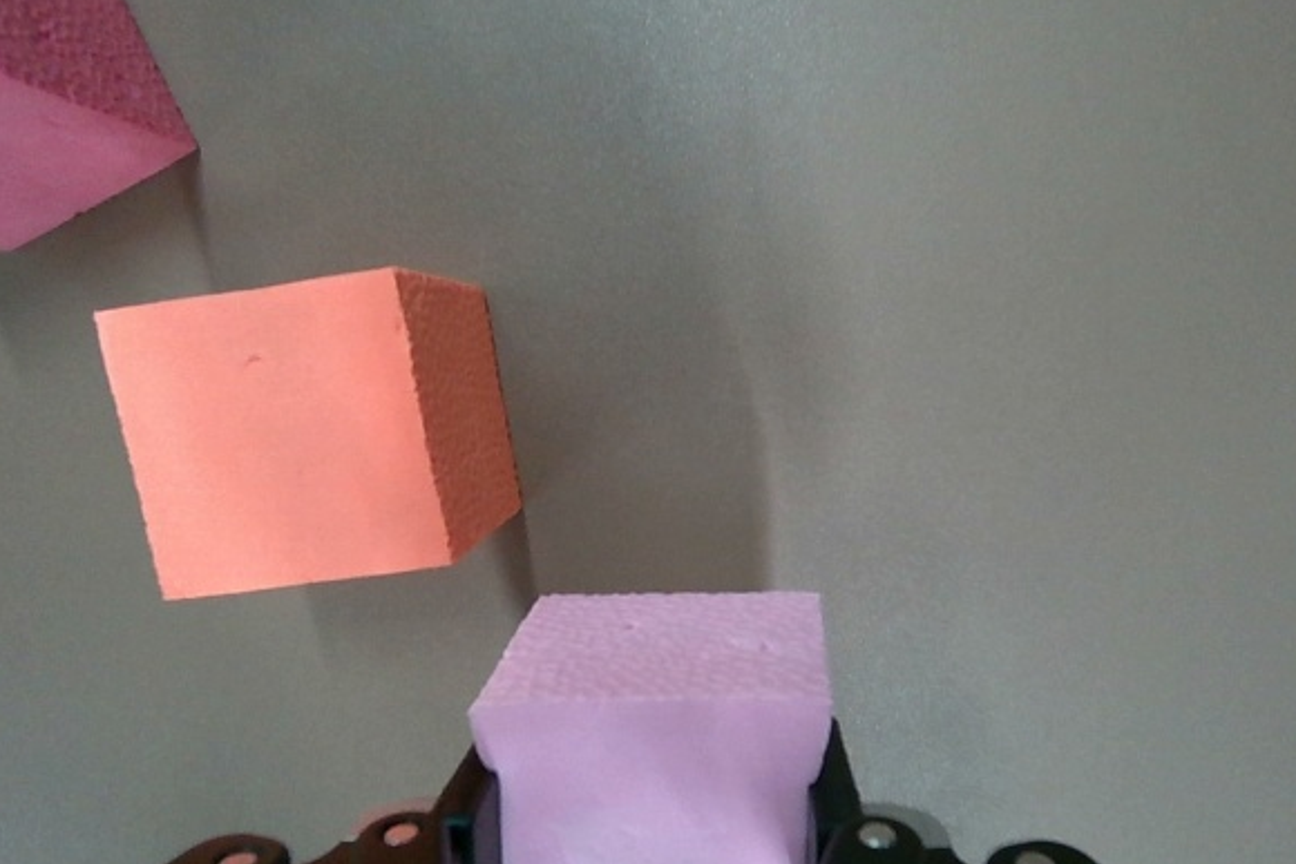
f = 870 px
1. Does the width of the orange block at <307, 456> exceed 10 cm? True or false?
false
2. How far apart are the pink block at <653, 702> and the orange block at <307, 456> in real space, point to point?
9.2 cm
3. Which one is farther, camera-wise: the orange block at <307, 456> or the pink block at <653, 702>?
Farther: the orange block
